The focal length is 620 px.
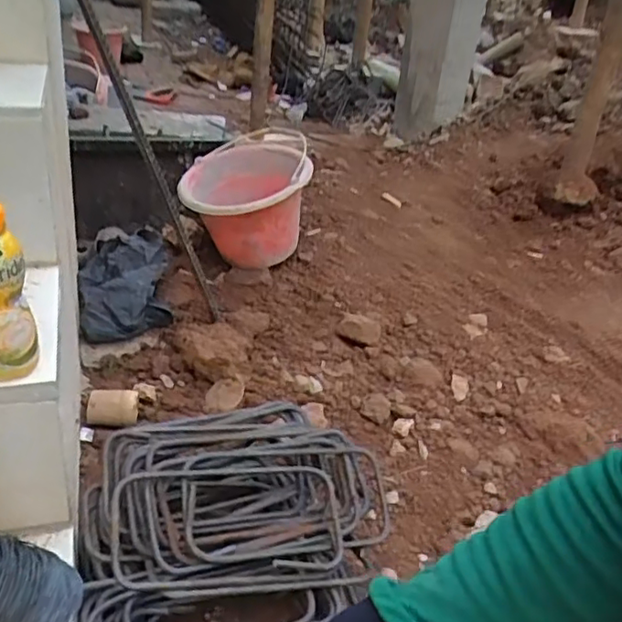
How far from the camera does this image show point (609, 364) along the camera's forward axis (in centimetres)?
115.5

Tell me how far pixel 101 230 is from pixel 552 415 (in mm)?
1112

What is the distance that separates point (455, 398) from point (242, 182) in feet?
2.19

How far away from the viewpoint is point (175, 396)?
103.7 centimetres

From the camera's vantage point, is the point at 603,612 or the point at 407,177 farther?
the point at 407,177

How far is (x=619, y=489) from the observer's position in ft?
1.25

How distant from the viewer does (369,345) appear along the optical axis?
3.837ft

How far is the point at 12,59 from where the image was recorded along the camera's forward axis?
913 mm

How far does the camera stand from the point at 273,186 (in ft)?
4.56

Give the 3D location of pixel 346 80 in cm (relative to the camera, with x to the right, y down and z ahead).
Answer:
(14.2, -92.8, 250.4)

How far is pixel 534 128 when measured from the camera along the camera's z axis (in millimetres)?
1828

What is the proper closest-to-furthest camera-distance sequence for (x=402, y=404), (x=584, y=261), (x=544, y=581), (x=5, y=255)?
(x=544, y=581), (x=5, y=255), (x=402, y=404), (x=584, y=261)

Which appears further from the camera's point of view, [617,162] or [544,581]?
[617,162]

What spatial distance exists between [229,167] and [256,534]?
0.89 m

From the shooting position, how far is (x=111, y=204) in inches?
59.80

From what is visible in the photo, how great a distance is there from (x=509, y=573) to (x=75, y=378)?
2.825 feet

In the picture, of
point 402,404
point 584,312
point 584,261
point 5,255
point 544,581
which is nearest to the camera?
point 544,581

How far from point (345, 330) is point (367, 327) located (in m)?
0.04

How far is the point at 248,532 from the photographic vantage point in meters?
0.70

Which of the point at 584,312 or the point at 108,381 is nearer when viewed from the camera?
the point at 108,381

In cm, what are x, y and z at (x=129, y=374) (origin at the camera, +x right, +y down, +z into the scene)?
(-32.4, 11.3, 110.8)

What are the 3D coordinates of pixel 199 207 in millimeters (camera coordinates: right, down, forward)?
(-225, -211, 1259)

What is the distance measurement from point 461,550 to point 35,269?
0.64 meters
